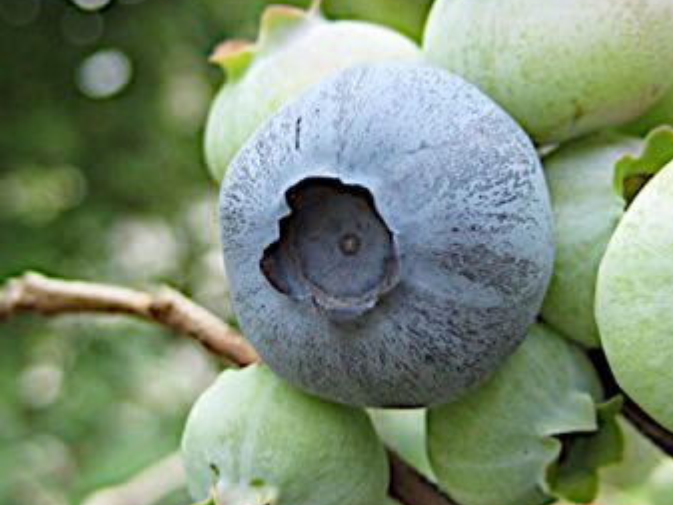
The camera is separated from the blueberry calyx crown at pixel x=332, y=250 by 7.8cm.
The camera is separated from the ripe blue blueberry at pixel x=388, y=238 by 7.7cm.
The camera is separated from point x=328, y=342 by 7.7cm.
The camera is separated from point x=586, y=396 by 8.4cm.
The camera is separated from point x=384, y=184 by 7.6cm.
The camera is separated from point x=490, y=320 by 7.8cm.
